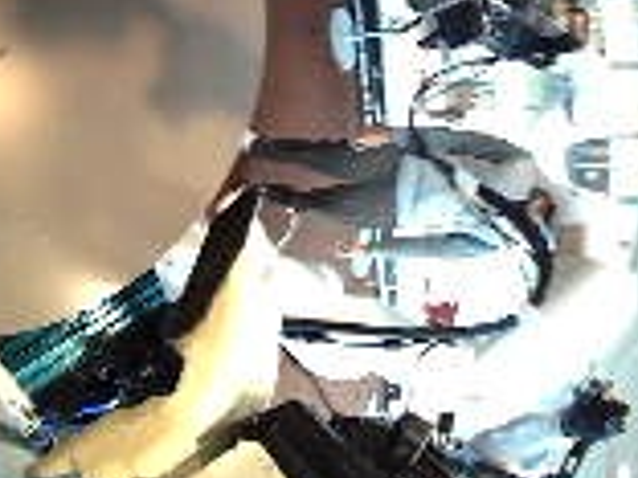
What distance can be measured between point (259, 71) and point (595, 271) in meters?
0.685

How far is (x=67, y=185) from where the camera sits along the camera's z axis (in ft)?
1.052

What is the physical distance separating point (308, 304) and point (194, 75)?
0.403 metres

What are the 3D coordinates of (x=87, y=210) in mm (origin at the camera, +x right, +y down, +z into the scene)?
(-299, -18, 352)

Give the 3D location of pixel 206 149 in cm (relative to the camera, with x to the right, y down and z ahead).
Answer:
(-19.8, -14.7, 50.8)

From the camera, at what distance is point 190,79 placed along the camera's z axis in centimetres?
44.3

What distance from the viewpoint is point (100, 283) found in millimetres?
383

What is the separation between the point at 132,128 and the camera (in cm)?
38.2

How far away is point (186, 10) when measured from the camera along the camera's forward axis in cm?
39.2

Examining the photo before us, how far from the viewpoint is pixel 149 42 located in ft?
1.184

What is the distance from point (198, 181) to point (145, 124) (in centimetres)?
13.6

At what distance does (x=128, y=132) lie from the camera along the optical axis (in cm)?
37.9

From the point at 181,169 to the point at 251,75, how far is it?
0.250 m

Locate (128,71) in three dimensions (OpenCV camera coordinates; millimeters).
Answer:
(-274, -213, 350)

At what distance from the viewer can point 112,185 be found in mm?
376

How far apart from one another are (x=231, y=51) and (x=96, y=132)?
30.2cm

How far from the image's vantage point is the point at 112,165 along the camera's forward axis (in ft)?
1.211

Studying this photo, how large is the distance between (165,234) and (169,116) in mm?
184
